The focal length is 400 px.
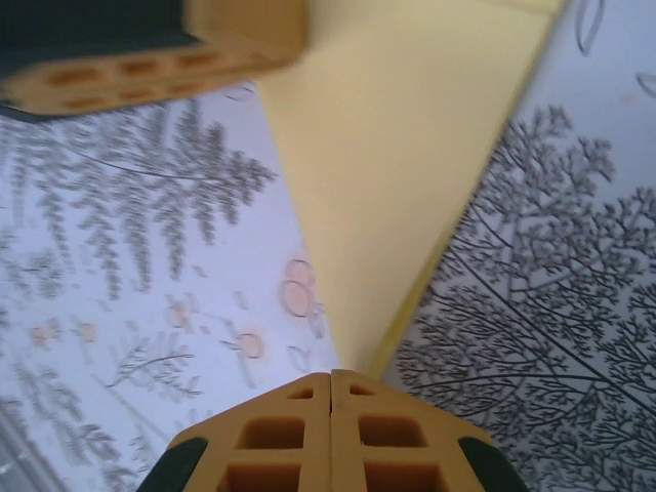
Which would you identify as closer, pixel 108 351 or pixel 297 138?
pixel 297 138

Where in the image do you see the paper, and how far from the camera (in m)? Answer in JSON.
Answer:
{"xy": [410, 155], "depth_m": 0.092}

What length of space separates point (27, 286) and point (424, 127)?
7.78 inches

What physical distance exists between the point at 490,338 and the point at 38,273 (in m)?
0.193

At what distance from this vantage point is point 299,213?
0.110 meters

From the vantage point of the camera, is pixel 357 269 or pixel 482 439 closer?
pixel 482 439

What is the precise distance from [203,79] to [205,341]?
8.3 centimetres

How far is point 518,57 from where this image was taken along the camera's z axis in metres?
0.080

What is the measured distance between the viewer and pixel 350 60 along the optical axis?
0.317 ft

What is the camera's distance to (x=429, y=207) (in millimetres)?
92

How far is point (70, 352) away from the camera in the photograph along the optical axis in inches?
7.00

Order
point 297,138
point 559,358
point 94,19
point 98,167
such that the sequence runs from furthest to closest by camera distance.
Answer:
point 98,167 → point 297,138 → point 559,358 → point 94,19

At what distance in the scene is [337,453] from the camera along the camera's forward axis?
0.060m

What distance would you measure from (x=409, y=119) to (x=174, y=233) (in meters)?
0.086

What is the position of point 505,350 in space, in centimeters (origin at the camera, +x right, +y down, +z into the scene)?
(3.9, 2.3, 8.8)

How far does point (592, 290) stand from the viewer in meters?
0.079

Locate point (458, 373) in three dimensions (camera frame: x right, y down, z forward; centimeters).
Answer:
(3.0, 3.0, 9.4)

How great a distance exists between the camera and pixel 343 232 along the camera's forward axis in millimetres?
103
